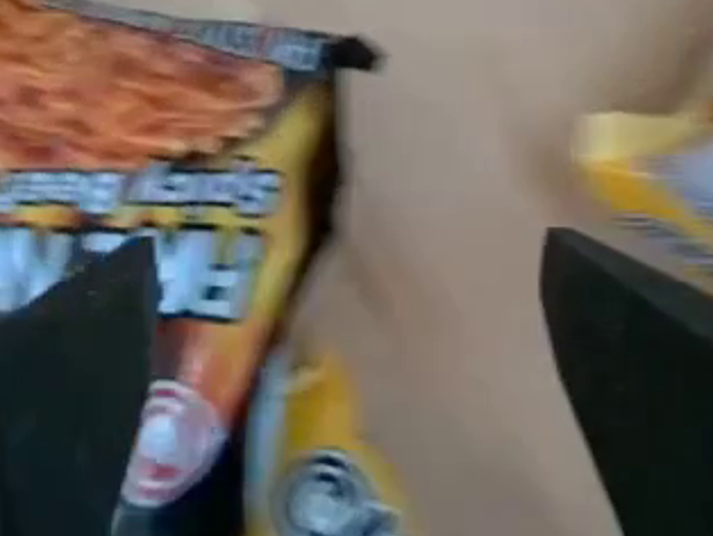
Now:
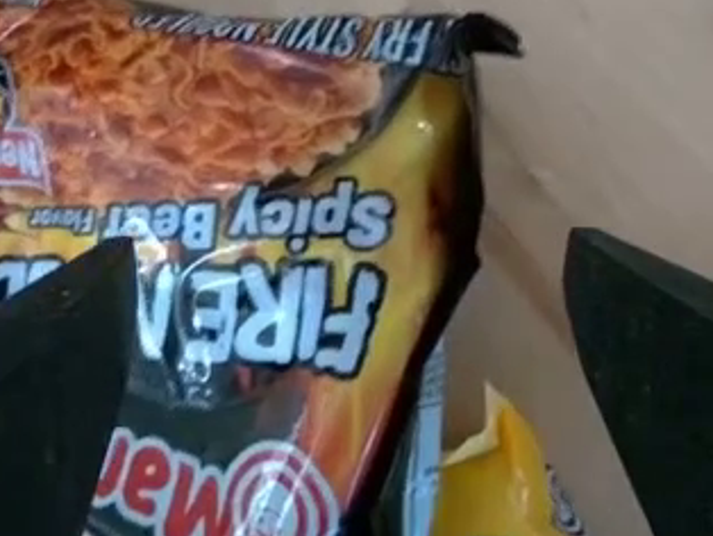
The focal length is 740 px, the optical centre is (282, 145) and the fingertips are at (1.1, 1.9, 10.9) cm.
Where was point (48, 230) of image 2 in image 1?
out of view
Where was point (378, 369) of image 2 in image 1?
[257, 315]
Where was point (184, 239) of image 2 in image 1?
[84, 204]
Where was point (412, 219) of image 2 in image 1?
[293, 193]
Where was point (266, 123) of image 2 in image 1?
[180, 107]
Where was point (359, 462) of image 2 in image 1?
[237, 390]
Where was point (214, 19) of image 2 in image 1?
[122, 10]
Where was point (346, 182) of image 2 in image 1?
[240, 161]
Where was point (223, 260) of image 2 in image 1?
[118, 223]
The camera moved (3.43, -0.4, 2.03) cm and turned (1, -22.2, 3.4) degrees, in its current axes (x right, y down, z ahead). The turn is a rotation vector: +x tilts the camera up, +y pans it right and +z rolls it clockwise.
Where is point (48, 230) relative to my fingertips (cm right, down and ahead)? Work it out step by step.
In image 1: out of view, so can't triangulate
Estimated depth ≈ 13.7 cm
Right of the camera = (x - centre x) * depth / focal length = (48 - 282) * 13.7 / 740 = -4.3 cm
Down from the camera = (y - centre y) * depth / focal length = (230 - 145) * 13.7 / 740 = 1.6 cm
From the fingertips = (right, down, depth) - fingertips = (-4.3, 1.6, 13.7) - (1.1, 1.9, 10.9) = (-5.4, -0.3, 2.8) cm
Is that point where the fingertips would close? no
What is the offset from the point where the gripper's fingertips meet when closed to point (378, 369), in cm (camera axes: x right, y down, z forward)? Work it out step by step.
In image 1: (257, 315)
Lens distortion: small
Corrected for the turn = (257, 315) rotated by (-1, 22.2, -3.4) degrees = (567, 333)
Disparity in x = 567 - 378 = 189 px
Pixels from centre = 567 - 282 = 285 px
Depth = (focal length * move right - pixels from centre * move ahead) / disparity = (740 * 3.43 - 285 * 2.03) / 189 = (2538.2 - 578.55) / 189 = 1959.65 / 189 = 10.4 cm
Right of the camera = (x - centre x) * depth / focal length = (378 - 282) * 10.4 / 740 = 1.3 cm
Down from the camera = (y - centre y) * depth / focal length = (369 - 145) * 10.4 / 740 = 3.1 cm
From the fingertips = (right, down, depth) - fingertips = (1.3, 3.1, 10.4) - (1.1, 1.9, 10.9) = (0.2, 1.2, -0.5) cm
Is that point where the fingertips would close? maybe
